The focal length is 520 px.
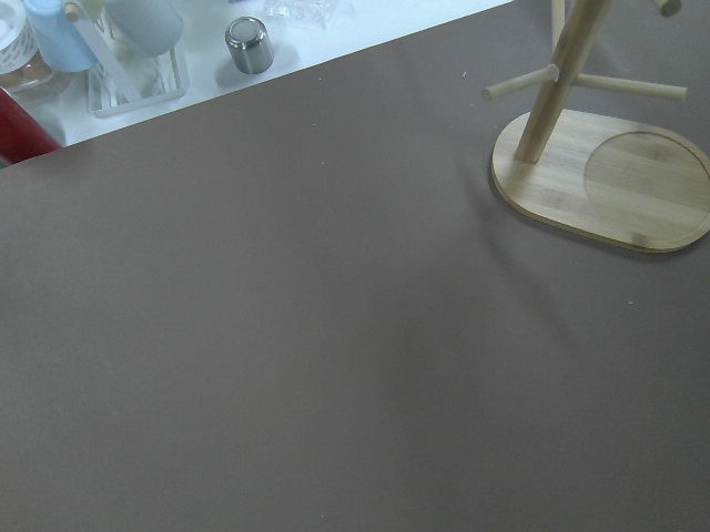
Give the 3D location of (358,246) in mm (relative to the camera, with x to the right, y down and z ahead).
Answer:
(3, -22, 510)

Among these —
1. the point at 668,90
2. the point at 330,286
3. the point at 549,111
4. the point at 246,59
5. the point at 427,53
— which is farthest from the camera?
the point at 246,59

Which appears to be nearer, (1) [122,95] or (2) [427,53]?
(2) [427,53]

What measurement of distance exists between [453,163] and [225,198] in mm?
240

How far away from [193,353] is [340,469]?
173mm

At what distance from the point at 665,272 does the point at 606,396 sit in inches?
5.24

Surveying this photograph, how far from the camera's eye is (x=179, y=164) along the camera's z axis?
560 millimetres

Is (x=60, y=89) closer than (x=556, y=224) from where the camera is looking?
No

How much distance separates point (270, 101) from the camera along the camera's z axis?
0.58m

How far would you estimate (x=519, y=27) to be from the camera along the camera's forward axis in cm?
59.0

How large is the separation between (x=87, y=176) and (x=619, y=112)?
575 mm

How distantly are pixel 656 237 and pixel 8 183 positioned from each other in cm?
67.5

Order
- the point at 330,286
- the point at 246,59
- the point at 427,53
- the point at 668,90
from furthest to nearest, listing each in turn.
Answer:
the point at 246,59
the point at 427,53
the point at 330,286
the point at 668,90

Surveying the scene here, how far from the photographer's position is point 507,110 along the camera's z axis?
553 millimetres

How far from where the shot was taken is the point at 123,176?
560 mm

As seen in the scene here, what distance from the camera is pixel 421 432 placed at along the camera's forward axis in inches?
17.55

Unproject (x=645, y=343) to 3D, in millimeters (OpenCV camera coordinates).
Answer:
(257, 66, 458)

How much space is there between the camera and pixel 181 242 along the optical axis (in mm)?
527

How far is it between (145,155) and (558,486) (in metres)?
0.52

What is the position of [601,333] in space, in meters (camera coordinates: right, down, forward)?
(0.221, 0.058, 0.464)

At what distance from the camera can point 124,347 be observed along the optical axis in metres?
0.49

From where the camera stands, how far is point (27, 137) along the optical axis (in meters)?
0.61

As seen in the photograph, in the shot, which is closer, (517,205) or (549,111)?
(549,111)
